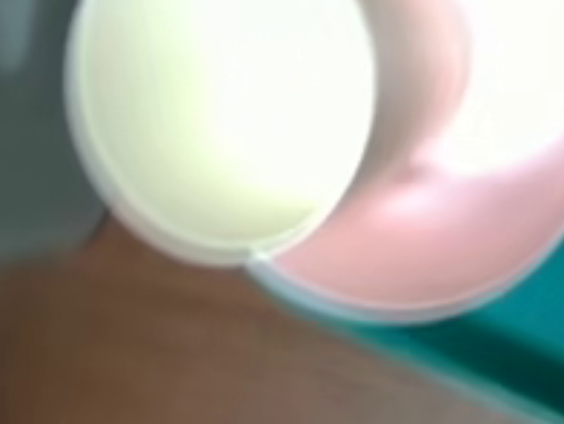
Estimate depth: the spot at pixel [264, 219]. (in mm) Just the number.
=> 202
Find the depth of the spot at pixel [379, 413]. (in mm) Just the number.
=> 300
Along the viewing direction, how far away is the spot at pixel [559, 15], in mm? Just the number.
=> 211
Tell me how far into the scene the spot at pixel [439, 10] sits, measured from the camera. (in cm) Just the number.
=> 23.7
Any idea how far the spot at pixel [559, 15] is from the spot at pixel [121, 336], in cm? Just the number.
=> 20.3
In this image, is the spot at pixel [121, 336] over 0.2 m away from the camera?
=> yes
